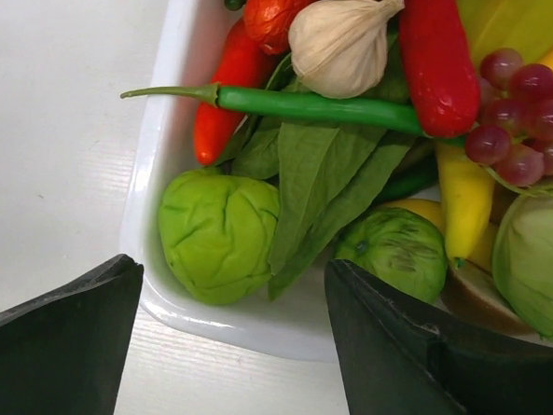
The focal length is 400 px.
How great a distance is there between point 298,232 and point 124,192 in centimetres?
20.7

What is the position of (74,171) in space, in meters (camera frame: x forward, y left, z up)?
(0.354, 0.186, 0.034)

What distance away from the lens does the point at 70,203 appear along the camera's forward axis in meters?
0.35

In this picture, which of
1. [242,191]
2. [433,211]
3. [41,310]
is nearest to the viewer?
[41,310]

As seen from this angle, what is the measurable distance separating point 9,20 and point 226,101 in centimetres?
31.1

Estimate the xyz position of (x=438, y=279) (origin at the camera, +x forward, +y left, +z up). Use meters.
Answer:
(0.241, -0.093, -0.042)

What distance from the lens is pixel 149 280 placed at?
0.655ft

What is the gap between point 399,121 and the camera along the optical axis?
21.2 cm

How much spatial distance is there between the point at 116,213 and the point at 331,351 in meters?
0.24

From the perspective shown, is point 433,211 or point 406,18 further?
point 433,211

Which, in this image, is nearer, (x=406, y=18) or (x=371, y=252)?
(x=406, y=18)

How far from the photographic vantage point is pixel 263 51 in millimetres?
241

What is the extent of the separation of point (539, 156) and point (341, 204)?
3.89 inches

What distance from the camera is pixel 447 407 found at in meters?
0.07

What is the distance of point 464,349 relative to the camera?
0.07 m

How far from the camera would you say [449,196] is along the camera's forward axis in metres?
0.24

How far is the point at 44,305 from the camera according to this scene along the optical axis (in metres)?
0.09

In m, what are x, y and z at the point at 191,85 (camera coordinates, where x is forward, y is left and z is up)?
(0.215, 0.046, 0.066)

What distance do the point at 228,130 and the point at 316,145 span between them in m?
0.05

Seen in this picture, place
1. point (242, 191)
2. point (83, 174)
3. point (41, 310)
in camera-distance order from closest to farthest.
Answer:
point (41, 310), point (242, 191), point (83, 174)

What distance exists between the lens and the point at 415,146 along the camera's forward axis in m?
0.31

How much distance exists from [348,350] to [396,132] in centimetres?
15.4
